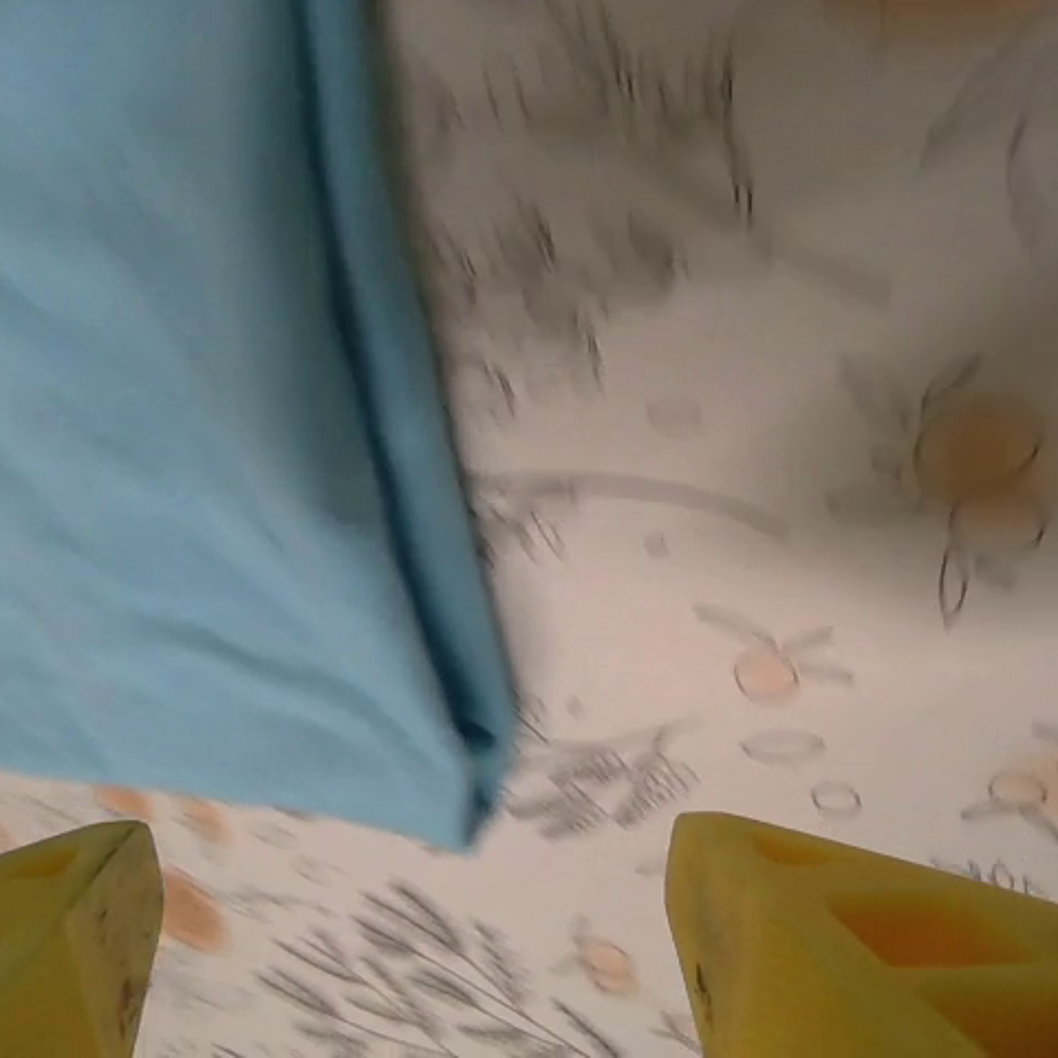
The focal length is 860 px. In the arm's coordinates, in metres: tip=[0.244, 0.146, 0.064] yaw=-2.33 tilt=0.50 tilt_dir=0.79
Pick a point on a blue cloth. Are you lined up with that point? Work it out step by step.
Blue cloth: at (76, 486)
Spot straight below the gripper: (576, 623)
Error right in the picture ≈ -0.097 m
Error up in the picture ≈ 0.010 m
Picture right, in the arm's axes = (cos(yaw), sin(yaw)) = (cos(-2.33), sin(-2.33)) = (-0.688, -0.725)
Picture up, in the arm's axes = (-sin(yaw), cos(yaw)) = (0.725, -0.688)
Move = error right · picture right + error up · picture up = -0.097 · (-0.688, -0.725) + 0.010 · (0.725, -0.688) = (0.074, 0.063) m
Target = tip + move = (0.244, 0.146) + (0.074, 0.063) = (0.318, 0.209) m
Length of the move = √(0.074² + 0.063²) = 0.097 m
Lined up (within 0.02 m)? 0.097 ≥ 0.02, so no
